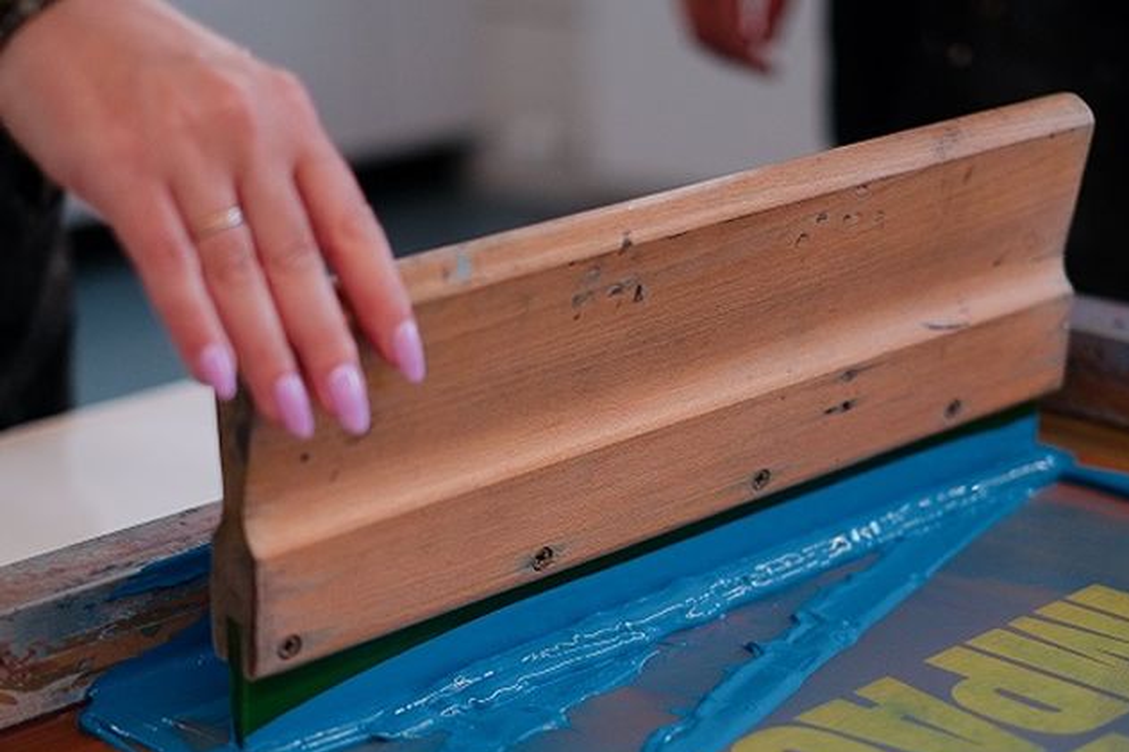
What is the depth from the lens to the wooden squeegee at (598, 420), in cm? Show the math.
Edges: (222, 509), (1079, 193)
Physical size across the view ≈ 33.4 cm
Apparent size = √((1079 − 222)² + (509 − 193)²) = 913 px
Focal length ≈ 3260 px
Depth = focal length × physical size ÷ apparent size = 3260 × 33.4 ÷ 913 = 119.3 cm
